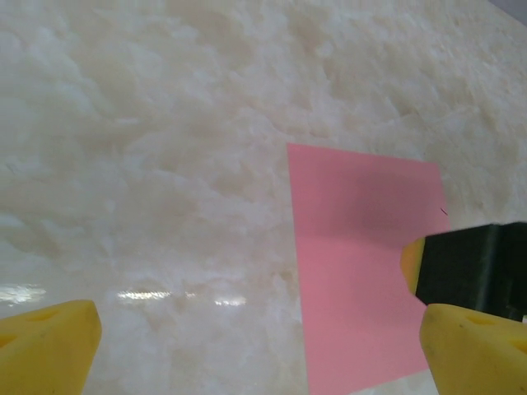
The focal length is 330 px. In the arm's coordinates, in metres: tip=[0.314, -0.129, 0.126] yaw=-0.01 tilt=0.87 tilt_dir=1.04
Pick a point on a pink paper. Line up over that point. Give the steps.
Pink paper: pixel (361, 205)
Going straight down, the gripper lands at: (162, 303)
Gap right in the image ≈ 0.160 m
Gap up in the image ≈ 0.079 m
Image right, in the arm's axes = (cos(yaw), sin(yaw)) = (cos(-0.01), sin(-0.01)) = (1.000, -0.010)
Image up, in the arm's axes = (-sin(yaw), cos(yaw)) = (0.010, 1.000)
Move = gap right × image right + gap up × image up = 0.160 × (1.000, -0.010) + 0.079 × (0.010, 1.000) = (0.161, 0.077) m
Target = tip + move = (0.314, -0.129) + (0.161, 0.077) = (0.475, -0.052) m
Length of the move = √(0.161² + 0.077²) = 0.178 m
Lined up already (within 0.02 m)? 0.178 ≥ 0.02, so no
